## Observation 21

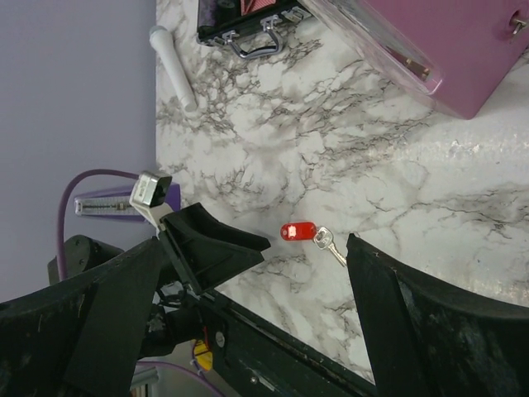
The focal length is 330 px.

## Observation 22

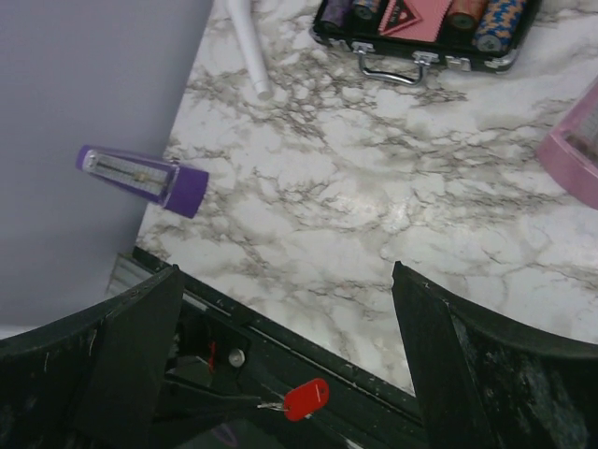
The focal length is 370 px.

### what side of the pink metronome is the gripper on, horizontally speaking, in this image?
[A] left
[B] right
[A] left

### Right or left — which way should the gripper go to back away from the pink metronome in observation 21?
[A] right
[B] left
[B] left

